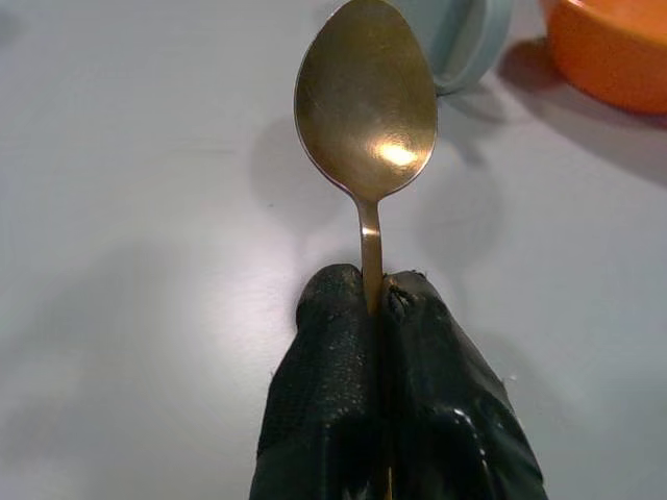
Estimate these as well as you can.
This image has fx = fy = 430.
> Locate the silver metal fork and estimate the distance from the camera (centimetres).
not in the image
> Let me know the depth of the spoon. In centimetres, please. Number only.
11.5
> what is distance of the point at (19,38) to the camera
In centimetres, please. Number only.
24.9
